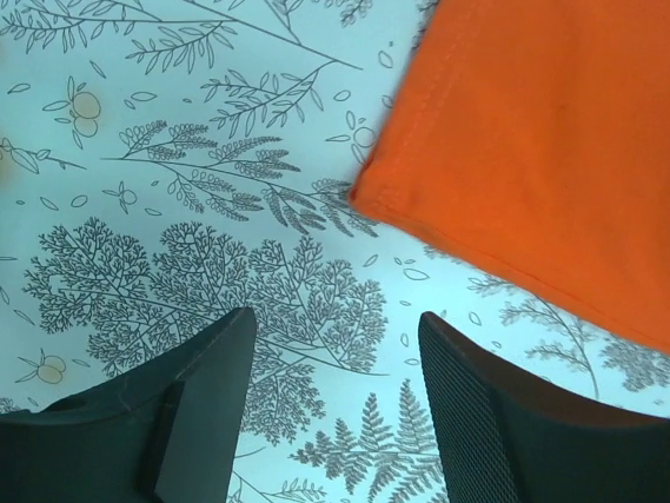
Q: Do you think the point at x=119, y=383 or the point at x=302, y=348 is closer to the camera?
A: the point at x=119, y=383
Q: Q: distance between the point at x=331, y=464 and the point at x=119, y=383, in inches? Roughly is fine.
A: about 7 inches
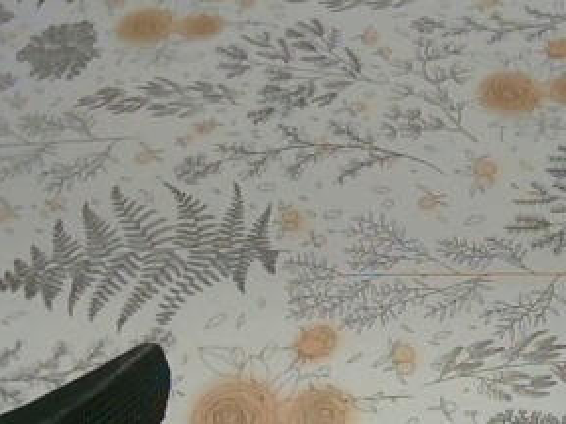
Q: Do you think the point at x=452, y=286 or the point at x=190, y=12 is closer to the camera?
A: the point at x=452, y=286
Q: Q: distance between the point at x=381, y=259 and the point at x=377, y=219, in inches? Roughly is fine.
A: about 1 inch
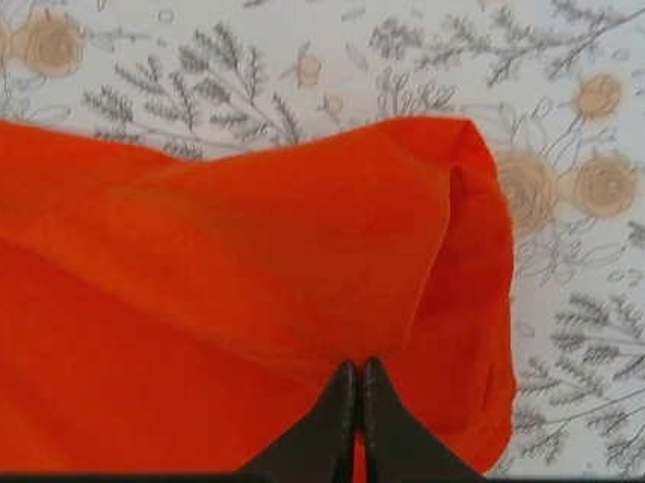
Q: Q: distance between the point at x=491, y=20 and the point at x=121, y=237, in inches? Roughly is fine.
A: about 7 inches
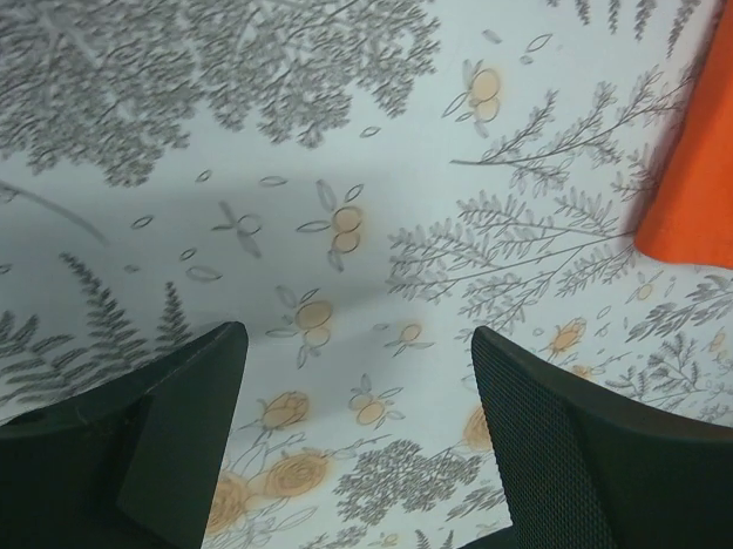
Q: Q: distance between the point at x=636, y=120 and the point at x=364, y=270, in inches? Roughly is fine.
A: about 5 inches
